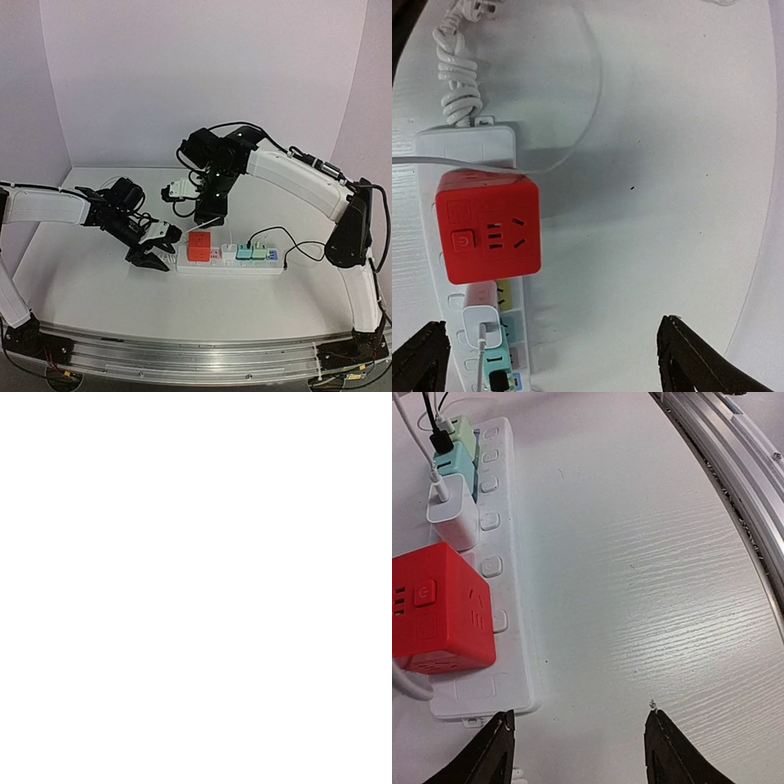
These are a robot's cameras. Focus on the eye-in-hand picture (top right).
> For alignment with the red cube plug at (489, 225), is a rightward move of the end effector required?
no
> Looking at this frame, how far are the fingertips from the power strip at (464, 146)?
approx. 15.5 centimeters
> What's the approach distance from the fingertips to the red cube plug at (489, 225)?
approx. 7.6 centimeters
